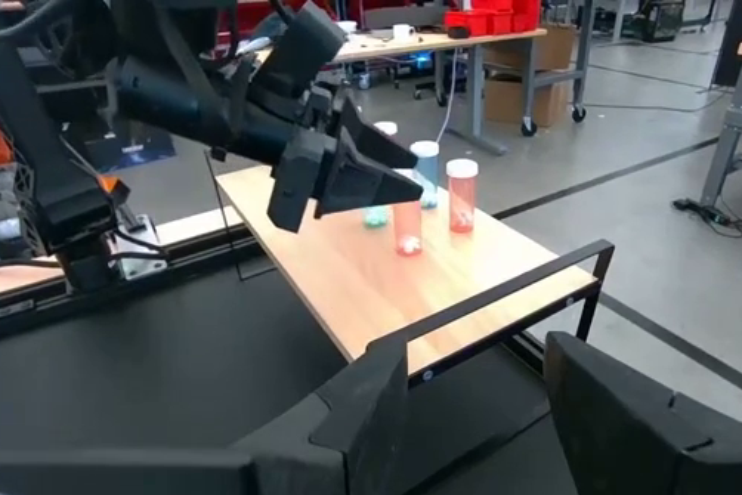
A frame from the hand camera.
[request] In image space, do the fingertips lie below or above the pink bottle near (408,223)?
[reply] below
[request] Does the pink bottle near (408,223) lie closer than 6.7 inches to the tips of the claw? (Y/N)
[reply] N
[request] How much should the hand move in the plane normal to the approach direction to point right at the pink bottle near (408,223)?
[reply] left by 1.1 inches and down by 2.0 inches
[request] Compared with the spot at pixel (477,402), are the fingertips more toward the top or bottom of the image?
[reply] top
